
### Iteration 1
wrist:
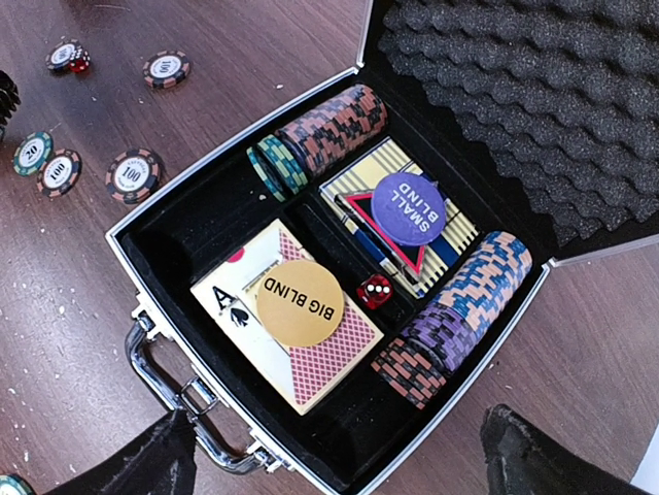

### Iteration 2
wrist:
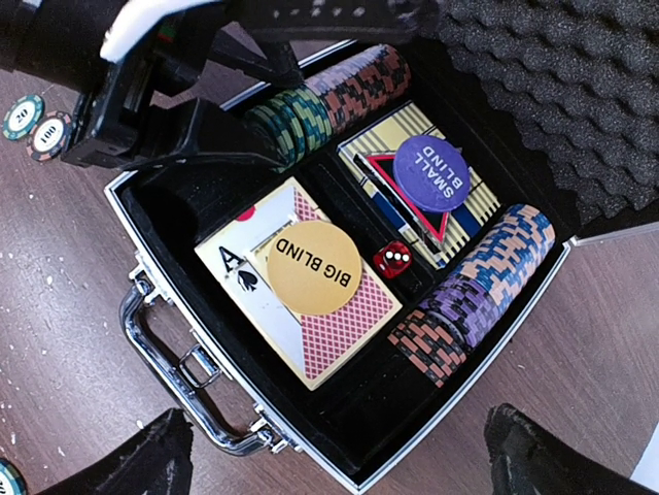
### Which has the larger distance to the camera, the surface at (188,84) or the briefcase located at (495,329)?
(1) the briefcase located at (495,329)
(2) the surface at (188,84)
(1) the briefcase located at (495,329)


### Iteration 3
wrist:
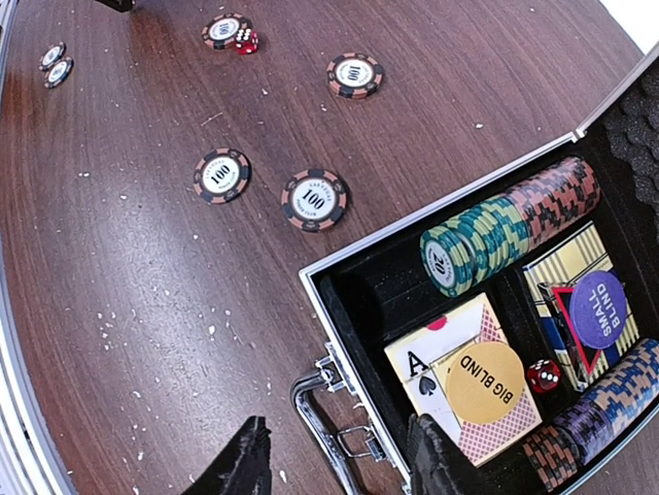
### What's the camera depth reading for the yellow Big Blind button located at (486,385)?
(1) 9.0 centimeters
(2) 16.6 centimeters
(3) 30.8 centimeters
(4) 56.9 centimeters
(2) 16.6 centimeters

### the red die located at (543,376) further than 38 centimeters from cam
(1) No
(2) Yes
(1) No

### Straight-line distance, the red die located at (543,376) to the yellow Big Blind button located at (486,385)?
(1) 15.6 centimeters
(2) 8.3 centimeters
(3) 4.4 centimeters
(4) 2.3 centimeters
(3) 4.4 centimeters


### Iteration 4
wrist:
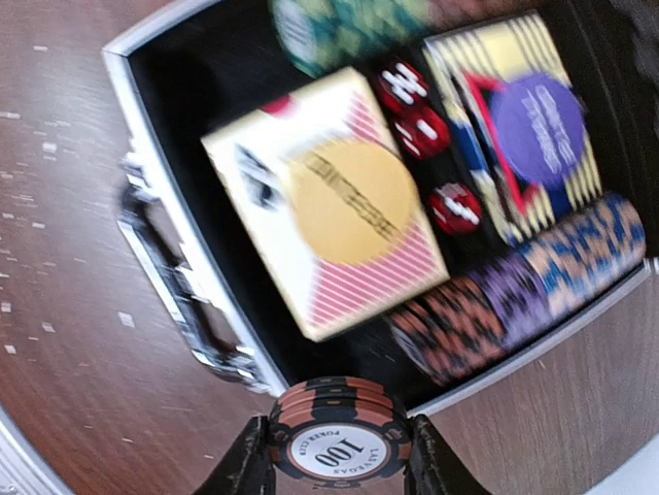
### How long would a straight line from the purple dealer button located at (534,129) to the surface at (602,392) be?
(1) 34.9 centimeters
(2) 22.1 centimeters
(2) 22.1 centimeters

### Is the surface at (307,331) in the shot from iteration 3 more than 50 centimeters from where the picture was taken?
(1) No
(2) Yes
(1) No

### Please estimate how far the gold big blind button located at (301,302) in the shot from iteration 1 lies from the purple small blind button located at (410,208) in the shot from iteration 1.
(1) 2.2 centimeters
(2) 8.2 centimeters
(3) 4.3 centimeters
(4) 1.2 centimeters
(2) 8.2 centimeters

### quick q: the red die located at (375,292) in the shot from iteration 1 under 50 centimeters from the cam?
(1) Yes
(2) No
(1) Yes

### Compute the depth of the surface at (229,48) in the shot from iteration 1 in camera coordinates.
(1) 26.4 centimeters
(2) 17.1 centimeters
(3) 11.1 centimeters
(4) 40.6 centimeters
(1) 26.4 centimeters

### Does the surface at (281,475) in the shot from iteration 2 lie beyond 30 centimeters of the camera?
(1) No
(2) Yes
(1) No

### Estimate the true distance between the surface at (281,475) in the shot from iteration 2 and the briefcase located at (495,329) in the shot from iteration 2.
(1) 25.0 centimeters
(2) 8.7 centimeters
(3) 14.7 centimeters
(3) 14.7 centimeters

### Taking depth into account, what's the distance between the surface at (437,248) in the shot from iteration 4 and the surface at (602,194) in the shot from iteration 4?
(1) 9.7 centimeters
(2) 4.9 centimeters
(1) 9.7 centimeters

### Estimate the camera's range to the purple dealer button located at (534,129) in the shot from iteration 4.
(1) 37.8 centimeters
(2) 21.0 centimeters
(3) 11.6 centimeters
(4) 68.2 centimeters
(3) 11.6 centimeters

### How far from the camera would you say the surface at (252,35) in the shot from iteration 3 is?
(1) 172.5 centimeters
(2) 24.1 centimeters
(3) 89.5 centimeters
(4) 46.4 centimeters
(2) 24.1 centimeters

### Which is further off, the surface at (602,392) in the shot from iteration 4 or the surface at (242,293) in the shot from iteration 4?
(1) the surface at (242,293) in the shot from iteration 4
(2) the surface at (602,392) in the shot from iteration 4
(2) the surface at (602,392) in the shot from iteration 4

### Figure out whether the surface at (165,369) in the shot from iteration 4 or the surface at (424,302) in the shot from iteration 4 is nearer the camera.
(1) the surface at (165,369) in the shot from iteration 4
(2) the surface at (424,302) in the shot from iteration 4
(2) the surface at (424,302) in the shot from iteration 4

